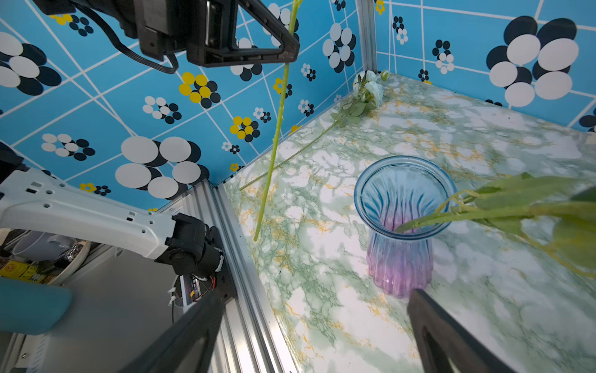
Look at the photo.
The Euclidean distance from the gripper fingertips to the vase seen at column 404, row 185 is 20 cm.
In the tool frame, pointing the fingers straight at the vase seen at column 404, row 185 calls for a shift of 11 cm to the right and 3 cm down.
